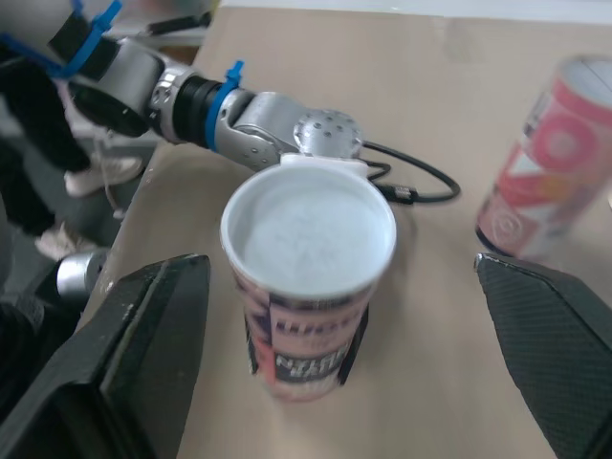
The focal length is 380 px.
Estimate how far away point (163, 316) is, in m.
0.07
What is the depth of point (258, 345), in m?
0.18
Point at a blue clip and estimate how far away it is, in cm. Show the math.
Position in the image: (232, 76)
Endpoints: (207, 145), (236, 61)
Size in the image = sqrt((236 - 207)**2 + (145 - 61)**2) = 89 px
True size ~ 7.3 cm
Depth = focal length * true size / size in the image = 380 * 7.3 / 89 = 31.2 cm
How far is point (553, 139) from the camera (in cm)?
24.5
